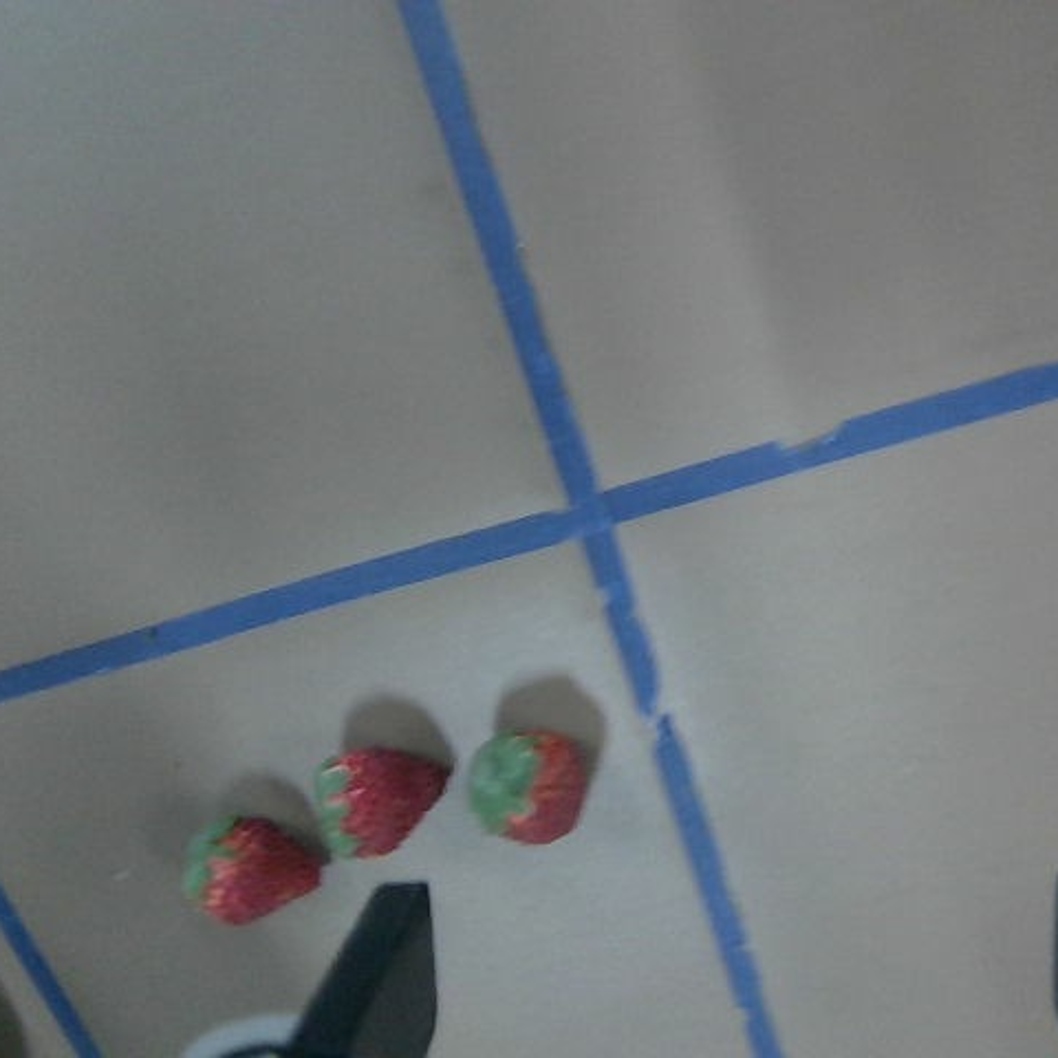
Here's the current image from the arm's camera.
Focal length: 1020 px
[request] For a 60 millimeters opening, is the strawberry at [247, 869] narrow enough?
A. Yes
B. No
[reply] A
